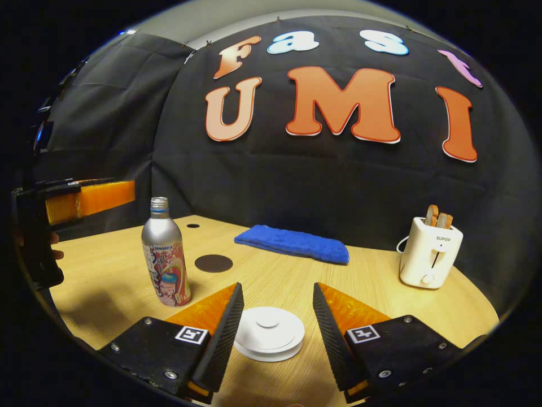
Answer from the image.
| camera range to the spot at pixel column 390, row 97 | 37 cm. |
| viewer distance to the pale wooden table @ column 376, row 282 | 33 cm. |
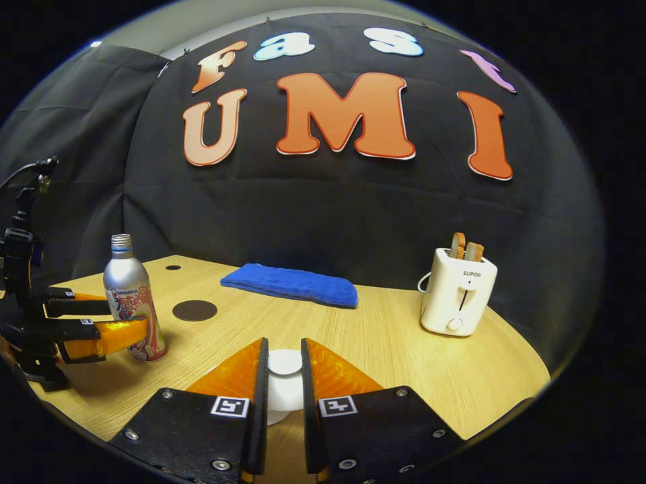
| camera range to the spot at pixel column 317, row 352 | 12 cm. |
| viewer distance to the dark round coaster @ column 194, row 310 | 36 cm. |
